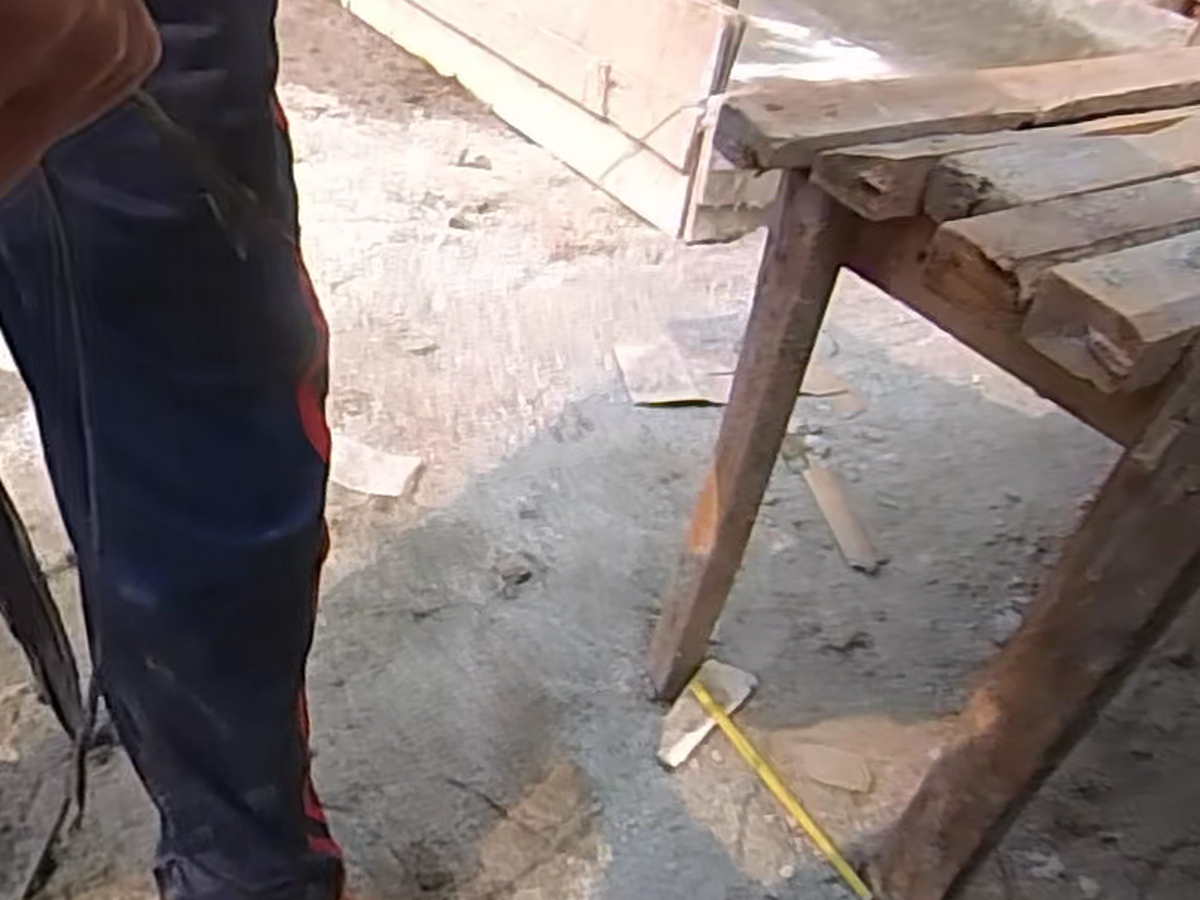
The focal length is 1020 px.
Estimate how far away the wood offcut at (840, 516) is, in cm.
100.7
